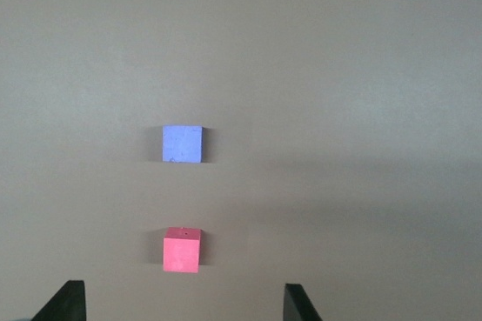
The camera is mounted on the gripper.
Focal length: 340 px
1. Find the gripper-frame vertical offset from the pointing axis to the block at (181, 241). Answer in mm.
84 mm down
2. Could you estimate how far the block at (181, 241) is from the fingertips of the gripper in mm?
About 408 mm
